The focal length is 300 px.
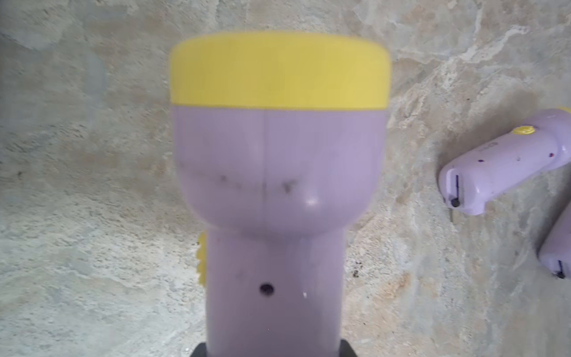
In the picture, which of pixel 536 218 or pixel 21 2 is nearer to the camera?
pixel 21 2

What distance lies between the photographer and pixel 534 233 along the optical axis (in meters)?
0.285

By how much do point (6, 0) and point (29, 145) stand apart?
0.062m

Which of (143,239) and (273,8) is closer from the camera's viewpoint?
(143,239)

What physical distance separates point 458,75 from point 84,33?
0.836 feet

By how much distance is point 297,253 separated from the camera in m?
0.066

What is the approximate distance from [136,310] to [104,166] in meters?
0.072

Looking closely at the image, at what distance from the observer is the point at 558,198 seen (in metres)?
0.301

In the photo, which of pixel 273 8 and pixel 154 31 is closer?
pixel 154 31

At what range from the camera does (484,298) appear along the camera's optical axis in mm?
258

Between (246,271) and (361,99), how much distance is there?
43 mm

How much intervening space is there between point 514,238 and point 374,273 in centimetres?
15.5

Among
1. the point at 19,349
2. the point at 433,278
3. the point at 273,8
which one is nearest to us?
the point at 19,349

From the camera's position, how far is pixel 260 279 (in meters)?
0.067

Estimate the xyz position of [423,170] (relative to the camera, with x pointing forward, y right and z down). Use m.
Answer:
(0.229, 0.103, -0.005)

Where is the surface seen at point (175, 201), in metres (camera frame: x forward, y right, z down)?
(0.159, -0.060, 0.012)

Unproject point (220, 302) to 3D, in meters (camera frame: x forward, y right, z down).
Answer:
(0.071, -0.016, 0.029)

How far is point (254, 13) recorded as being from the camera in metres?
0.176

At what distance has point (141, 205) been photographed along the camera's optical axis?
15.2 cm

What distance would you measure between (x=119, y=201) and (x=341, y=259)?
0.124m

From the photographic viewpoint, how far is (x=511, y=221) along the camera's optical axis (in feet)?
0.890

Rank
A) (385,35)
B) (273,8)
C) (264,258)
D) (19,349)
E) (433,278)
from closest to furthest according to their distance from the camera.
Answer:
(264,258) < (19,349) < (273,8) < (385,35) < (433,278)

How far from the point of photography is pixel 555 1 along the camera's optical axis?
290mm
